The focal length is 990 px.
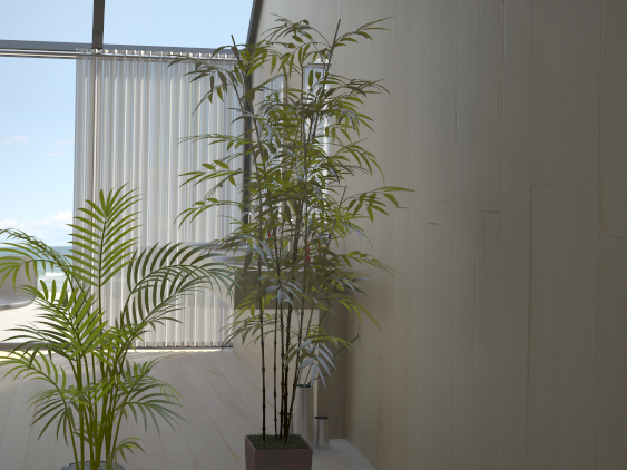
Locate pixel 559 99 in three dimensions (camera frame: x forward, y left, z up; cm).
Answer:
(265, -65, 36)

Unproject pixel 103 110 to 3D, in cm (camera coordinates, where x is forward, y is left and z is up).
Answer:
(672, 146, 86)

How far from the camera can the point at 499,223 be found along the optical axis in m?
3.02

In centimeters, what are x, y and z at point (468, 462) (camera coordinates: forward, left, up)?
(325, -49, -72)

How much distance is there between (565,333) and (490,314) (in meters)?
0.46

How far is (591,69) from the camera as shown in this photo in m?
2.49

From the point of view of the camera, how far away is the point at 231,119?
693 centimetres

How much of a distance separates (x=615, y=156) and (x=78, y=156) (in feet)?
16.1

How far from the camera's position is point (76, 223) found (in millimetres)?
6740

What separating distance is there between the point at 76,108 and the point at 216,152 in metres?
1.03

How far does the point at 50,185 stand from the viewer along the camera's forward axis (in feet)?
54.7

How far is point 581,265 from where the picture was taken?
255 centimetres

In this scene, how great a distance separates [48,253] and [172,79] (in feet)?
12.9

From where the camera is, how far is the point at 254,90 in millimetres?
3115

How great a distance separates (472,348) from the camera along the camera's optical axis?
3.21m

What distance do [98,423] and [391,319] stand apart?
1228 mm

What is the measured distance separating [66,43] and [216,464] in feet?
12.3

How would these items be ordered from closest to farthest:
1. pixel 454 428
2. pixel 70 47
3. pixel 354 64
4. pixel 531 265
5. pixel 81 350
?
pixel 531 265 → pixel 81 350 → pixel 454 428 → pixel 354 64 → pixel 70 47

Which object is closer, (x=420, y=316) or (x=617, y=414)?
(x=617, y=414)

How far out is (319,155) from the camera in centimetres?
321

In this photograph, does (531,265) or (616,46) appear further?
(531,265)

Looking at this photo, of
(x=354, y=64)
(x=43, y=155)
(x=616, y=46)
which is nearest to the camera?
(x=616, y=46)

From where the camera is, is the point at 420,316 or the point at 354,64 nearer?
the point at 420,316
